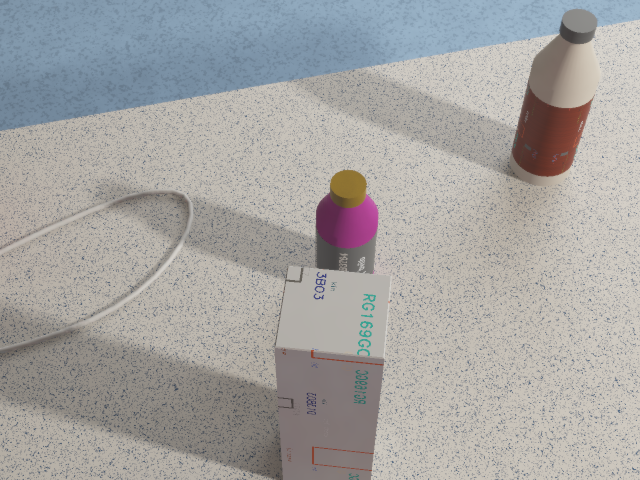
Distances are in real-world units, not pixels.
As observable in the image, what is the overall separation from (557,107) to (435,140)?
0.157m

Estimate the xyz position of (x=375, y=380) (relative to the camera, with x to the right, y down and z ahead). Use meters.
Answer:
(0.036, 0.092, 0.659)

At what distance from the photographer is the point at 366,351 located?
63.7 centimetres

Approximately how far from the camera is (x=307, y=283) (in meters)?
0.667

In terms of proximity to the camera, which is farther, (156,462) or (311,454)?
(156,462)

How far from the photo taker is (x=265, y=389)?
0.865 metres

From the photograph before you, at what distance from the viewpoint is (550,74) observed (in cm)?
88.9

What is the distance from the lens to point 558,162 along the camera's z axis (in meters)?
0.967

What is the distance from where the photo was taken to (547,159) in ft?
3.159

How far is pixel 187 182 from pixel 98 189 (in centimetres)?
8.7

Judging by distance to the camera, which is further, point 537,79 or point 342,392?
point 537,79

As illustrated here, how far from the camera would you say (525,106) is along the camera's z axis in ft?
3.083

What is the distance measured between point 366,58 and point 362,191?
1.319 m

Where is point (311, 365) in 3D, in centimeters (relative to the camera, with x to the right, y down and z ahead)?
(-0.5, 8.1, 65.3)

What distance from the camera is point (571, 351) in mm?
888

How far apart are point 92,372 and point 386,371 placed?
25.4 centimetres

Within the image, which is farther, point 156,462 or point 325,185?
point 325,185
